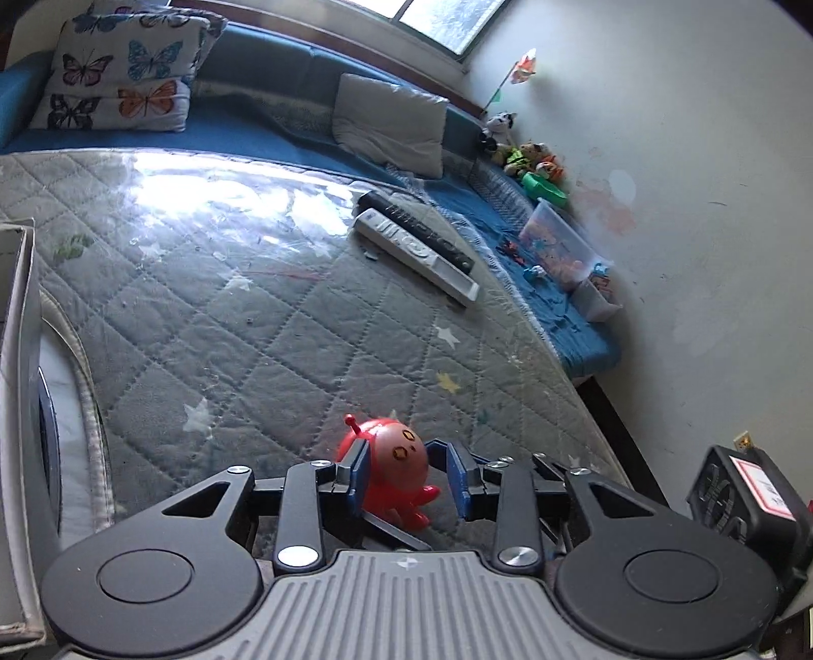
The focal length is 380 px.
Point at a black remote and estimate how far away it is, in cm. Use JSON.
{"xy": [371, 200], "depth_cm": 42.7}
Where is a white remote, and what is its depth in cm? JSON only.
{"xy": [374, 225], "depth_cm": 38.6}
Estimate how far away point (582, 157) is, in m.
1.662
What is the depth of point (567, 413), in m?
0.392
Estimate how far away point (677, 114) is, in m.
1.221
